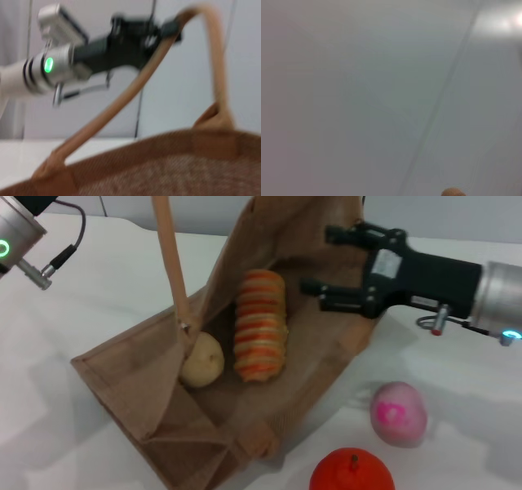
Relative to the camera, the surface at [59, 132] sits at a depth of 88.3 cm.
